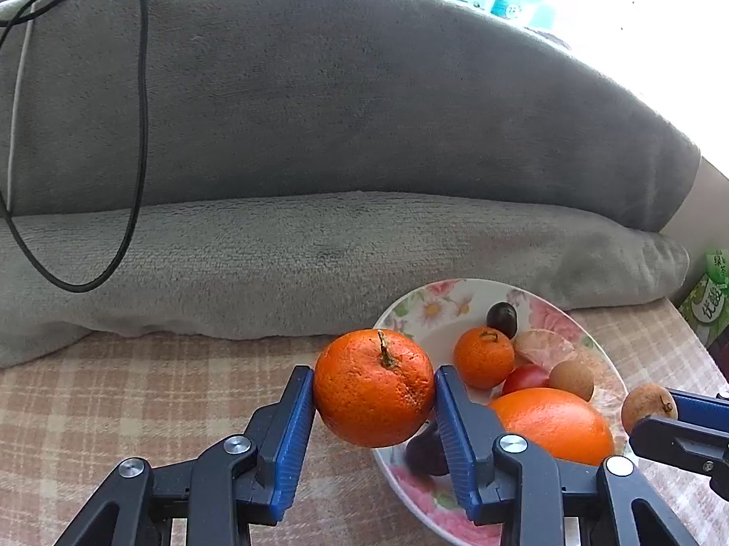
- required jaw opening for the orange at (374, 381): 0.04 m
- which nearer the flowered plate at (433, 314) vs the orange at (374, 381): the orange
